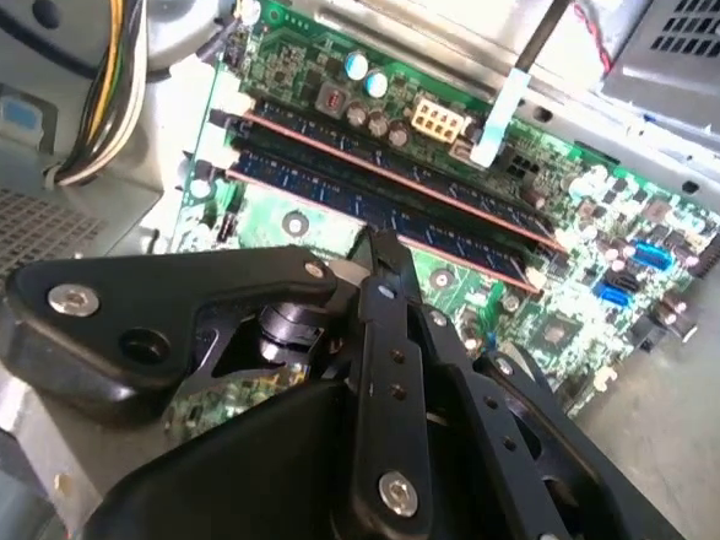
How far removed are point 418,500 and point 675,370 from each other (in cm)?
23.5

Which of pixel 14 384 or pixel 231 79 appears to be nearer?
pixel 14 384

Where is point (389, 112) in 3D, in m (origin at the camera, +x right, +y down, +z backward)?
(0.012, -0.062, -0.192)

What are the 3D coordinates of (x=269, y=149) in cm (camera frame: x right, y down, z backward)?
(-3.5, -4.7, -19.0)

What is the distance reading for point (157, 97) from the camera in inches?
7.86

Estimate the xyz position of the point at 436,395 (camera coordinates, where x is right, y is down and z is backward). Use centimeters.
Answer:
(1.6, 2.6, -10.0)

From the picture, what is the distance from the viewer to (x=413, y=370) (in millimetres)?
90

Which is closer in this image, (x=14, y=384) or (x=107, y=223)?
(x=14, y=384)

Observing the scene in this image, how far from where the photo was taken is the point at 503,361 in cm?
11.6

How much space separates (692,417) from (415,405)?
0.698 ft

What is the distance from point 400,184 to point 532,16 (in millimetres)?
87

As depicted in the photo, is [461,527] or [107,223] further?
[107,223]

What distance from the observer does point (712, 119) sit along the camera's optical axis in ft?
0.47

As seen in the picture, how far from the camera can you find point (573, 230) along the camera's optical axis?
8.86 inches

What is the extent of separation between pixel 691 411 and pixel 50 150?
0.31 meters

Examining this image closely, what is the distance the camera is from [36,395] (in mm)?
64

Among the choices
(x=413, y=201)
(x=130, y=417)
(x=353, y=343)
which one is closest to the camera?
(x=130, y=417)

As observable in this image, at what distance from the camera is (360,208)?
0.616 ft

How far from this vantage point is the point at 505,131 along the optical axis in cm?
19.7

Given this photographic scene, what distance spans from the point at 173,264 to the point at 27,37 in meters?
0.17

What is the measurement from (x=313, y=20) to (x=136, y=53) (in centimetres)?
6.9

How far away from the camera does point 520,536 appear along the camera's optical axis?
6.3 centimetres

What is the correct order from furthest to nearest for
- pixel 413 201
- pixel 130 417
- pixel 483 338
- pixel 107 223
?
pixel 483 338 > pixel 413 201 > pixel 107 223 > pixel 130 417
